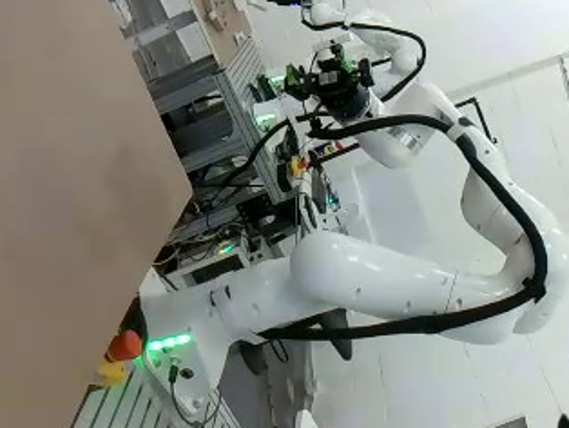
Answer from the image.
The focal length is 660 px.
(1) Looking at this photo, is the spot at pixel (4, 28) farther from the camera than the spot at pixel (548, 252)?
Solution: No.
(2) i need the depth for the spot at pixel (144, 394)
[inches] Leave out the unit.
Solution: 39.4
(3) I'd like to know which is nearer the camera: the spot at pixel (15, 256) or the spot at pixel (473, 78).
Solution: spot at pixel (15, 256)
